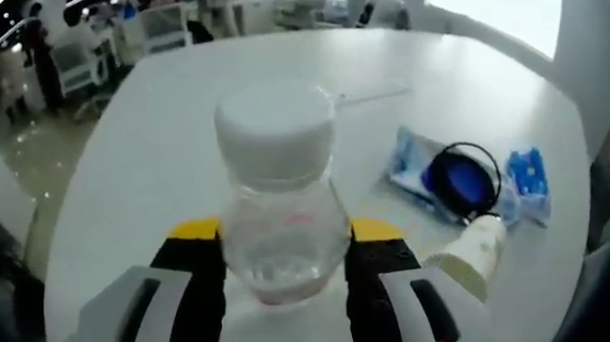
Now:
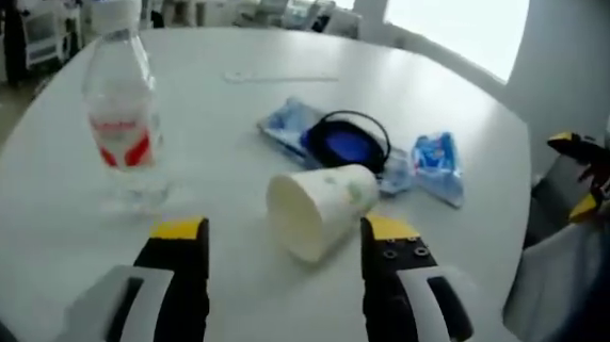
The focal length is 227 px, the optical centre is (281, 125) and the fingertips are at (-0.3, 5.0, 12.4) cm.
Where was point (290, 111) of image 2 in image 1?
[407, 148]
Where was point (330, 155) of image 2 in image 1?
[457, 198]
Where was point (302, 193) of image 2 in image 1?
[473, 271]
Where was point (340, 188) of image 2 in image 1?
[492, 252]
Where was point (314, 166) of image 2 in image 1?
[445, 215]
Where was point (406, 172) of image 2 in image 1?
[514, 201]
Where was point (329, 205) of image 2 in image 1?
[489, 275]
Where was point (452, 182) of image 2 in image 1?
[545, 204]
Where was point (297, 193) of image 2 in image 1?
[466, 272]
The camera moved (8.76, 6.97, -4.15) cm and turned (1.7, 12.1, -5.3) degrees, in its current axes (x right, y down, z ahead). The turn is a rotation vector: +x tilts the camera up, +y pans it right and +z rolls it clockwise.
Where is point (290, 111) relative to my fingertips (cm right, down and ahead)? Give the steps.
Same point in image 1: (407, 148)
Lens distortion: too large to triangulate
Depth ≈ 32.5 cm
Right of the camera = (x − centre x) × depth / focal length = (290 − 281) × 32.5 / 227 = 1.3 cm
Down from the camera = (y − centre y) × depth / focal length = (111 − 125) × 32.5 / 227 = -2.0 cm
From the fingertips = (right, down, depth) − fingertips = (1.3, -2.0, 32.5) − (-0.3, 5.0, 12.4) = (1.6, -7.0, 20.1) cm
Between the fingers? no
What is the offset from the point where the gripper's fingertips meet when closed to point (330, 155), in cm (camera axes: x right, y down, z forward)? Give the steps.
Same point in image 1: (457, 198)
Lens distortion: too large to triangulate
Depth ≈ 26.6 cm
Right of the camera = (x − centre x) × depth / focal length = (330 − 281) × 26.6 / 227 = 5.7 cm
Down from the camera = (y − centre y) × depth / focal length = (155 − 125) × 26.6 / 227 = 3.5 cm
From the fingertips = (right, down, depth) − fingertips = (5.7, 3.5, 26.6) − (-0.3, 5.0, 12.4) = (6.0, -1.5, 14.2) cm
Between the fingers? no
